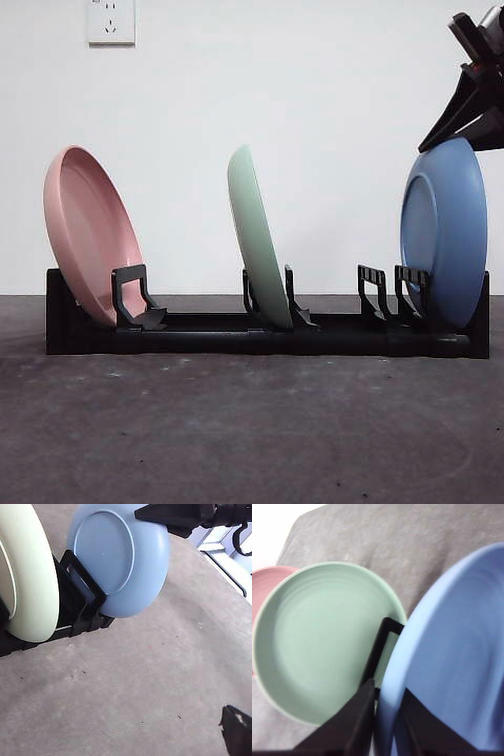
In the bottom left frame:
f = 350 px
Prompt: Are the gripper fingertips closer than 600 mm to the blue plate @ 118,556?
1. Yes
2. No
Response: 1

